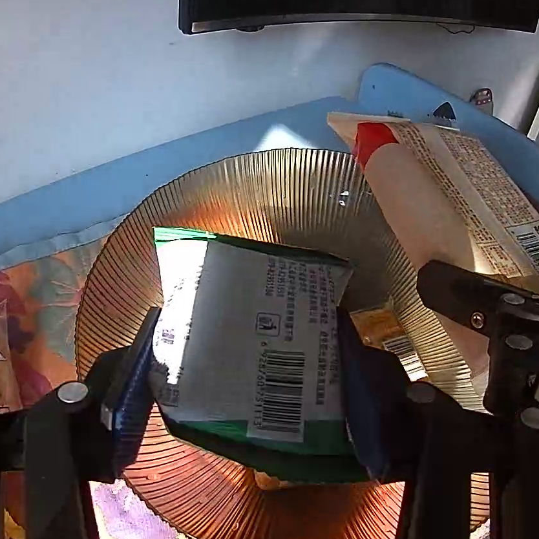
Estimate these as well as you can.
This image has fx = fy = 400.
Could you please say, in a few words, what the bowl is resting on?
A colourful floral cloth

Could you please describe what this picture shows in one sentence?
A black gripper holds a white and green packet above a ribbed, amber-coloured bowl, with other packaged items nearby and a colourful floral cloth underneath.

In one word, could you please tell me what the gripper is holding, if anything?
Packet

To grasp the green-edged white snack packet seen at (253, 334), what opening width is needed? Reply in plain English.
4.8 centimetres, roughly.

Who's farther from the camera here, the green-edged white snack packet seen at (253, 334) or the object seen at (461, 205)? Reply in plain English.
The object seen at (461, 205) is the more distant one.

